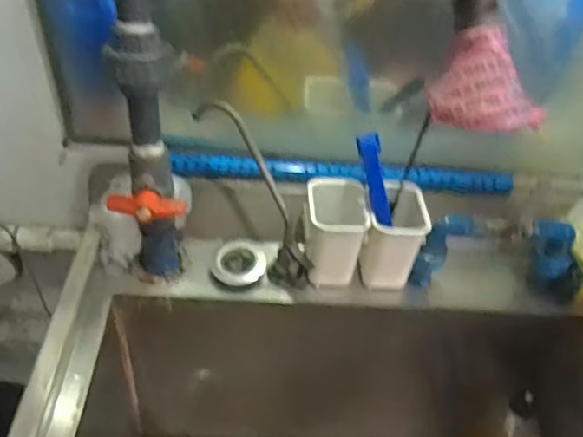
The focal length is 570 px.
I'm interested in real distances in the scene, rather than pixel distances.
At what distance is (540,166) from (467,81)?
1.754ft

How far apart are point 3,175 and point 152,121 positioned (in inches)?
12.83

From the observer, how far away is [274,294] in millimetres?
733

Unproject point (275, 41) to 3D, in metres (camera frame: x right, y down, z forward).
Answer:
(-0.033, -0.362, 1.160)

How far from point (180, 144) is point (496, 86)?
1.718 feet

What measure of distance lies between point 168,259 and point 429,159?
41.9 centimetres

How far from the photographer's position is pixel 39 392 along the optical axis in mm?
556

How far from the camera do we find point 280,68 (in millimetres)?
1176

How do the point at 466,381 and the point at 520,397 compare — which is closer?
the point at 520,397

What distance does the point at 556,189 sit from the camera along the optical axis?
78.2 centimetres

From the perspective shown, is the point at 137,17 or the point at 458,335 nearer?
the point at 137,17

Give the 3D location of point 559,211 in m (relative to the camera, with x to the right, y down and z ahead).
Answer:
(0.362, -0.010, 0.769)

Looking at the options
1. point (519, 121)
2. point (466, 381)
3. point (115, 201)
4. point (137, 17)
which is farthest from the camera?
point (466, 381)

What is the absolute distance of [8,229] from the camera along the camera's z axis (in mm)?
828

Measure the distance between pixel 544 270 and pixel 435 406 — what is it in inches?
16.05

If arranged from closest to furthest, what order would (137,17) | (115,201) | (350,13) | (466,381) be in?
(137,17)
(115,201)
(466,381)
(350,13)

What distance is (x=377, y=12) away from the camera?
3.590ft

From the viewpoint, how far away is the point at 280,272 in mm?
720

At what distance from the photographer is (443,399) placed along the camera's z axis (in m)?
1.030

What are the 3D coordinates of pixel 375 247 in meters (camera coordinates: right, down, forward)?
(0.101, 0.035, 0.688)

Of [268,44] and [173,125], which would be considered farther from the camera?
[268,44]

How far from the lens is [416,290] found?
74.5 centimetres

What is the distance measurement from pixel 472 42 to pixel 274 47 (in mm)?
885
